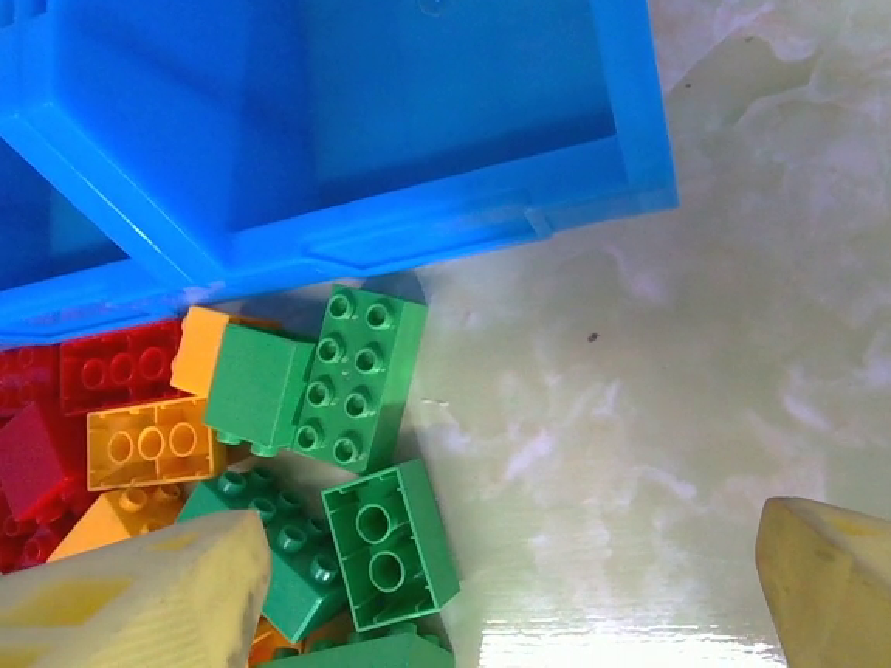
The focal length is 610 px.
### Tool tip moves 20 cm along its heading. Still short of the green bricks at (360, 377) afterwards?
no

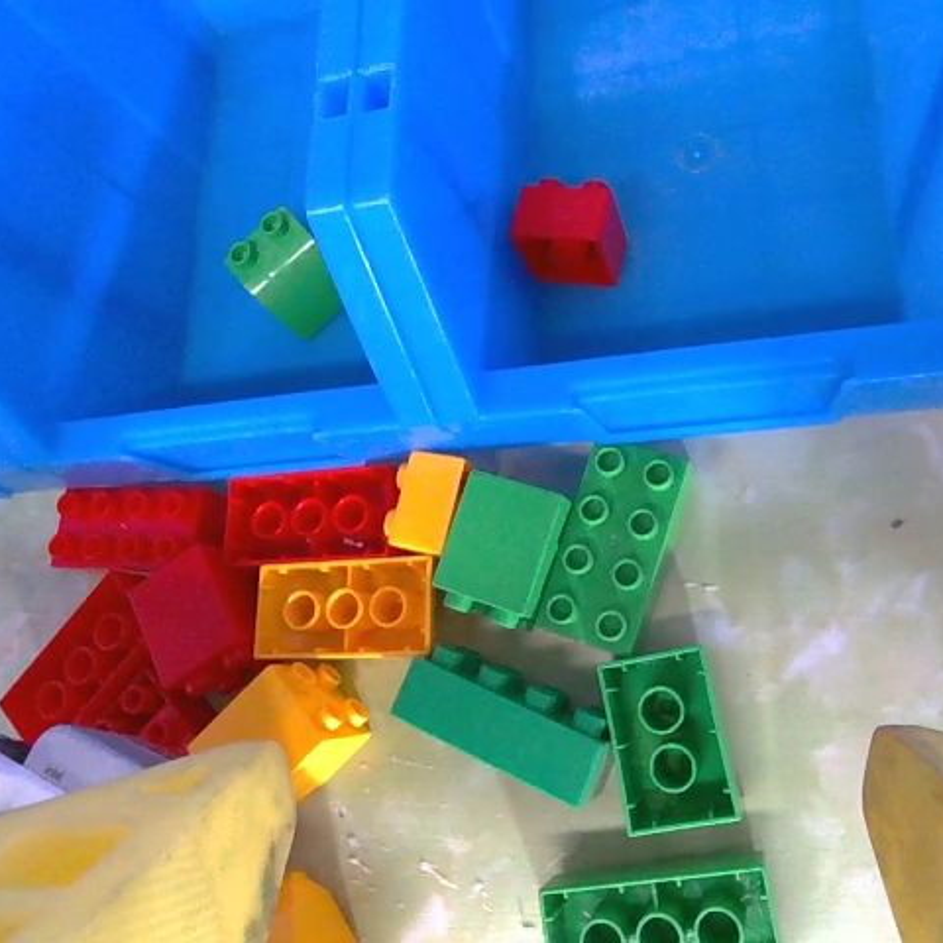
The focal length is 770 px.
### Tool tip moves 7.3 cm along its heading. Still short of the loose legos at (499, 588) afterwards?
yes

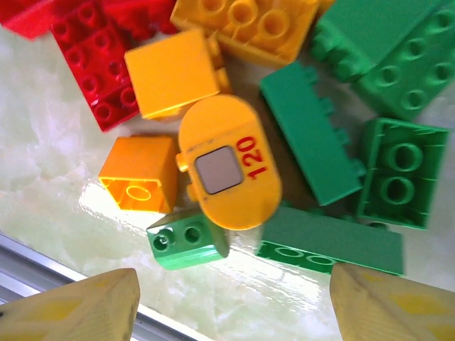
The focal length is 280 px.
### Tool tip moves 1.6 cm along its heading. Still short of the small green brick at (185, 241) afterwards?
yes

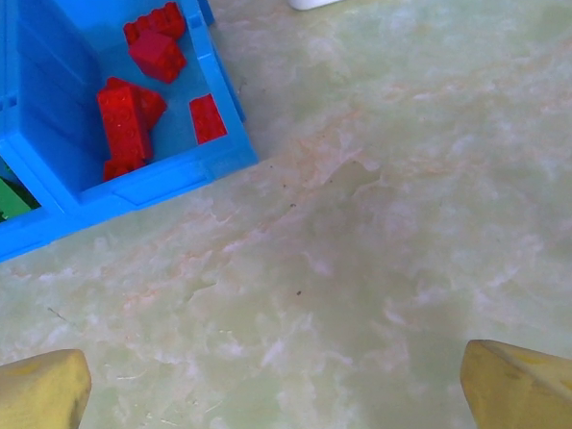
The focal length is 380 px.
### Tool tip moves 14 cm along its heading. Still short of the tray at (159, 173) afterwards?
yes

